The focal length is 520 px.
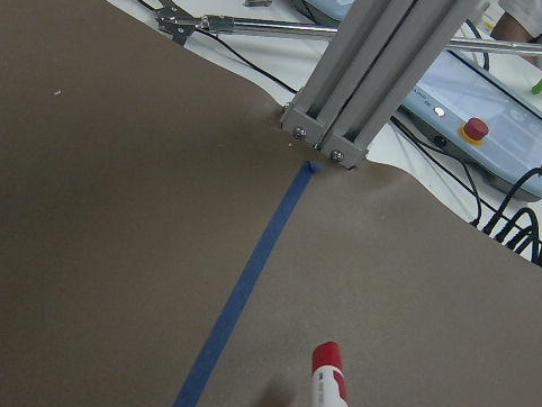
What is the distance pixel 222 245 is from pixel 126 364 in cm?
9.2

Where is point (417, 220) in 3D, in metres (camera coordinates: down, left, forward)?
(0.014, -0.115, 0.402)

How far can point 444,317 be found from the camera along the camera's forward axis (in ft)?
1.15

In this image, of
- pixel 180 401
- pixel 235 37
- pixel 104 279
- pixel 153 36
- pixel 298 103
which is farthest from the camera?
pixel 235 37

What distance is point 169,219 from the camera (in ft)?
1.03

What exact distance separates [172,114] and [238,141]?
0.05 metres

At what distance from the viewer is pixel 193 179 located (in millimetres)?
339

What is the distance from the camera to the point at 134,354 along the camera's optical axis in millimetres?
256

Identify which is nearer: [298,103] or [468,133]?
[298,103]

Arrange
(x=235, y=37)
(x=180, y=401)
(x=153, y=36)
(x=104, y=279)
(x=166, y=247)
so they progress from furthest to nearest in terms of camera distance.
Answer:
(x=235, y=37), (x=153, y=36), (x=166, y=247), (x=104, y=279), (x=180, y=401)

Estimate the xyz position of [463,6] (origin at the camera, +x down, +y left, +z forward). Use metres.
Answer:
(-0.114, -0.112, 0.301)

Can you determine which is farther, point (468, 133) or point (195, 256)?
point (468, 133)

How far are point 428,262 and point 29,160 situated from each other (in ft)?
0.89

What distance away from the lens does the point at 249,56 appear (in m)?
0.63

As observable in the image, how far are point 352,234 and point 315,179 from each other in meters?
0.05

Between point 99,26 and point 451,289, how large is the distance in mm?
320

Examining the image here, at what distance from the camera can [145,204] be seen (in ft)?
1.03

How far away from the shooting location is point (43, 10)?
0.38 metres

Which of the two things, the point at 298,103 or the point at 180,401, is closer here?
the point at 180,401

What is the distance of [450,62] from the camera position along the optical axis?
2.569ft

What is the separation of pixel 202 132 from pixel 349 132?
105 mm

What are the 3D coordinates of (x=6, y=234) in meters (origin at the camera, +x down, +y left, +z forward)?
(0.016, 0.133, 0.269)

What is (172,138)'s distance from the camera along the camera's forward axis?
1.158ft
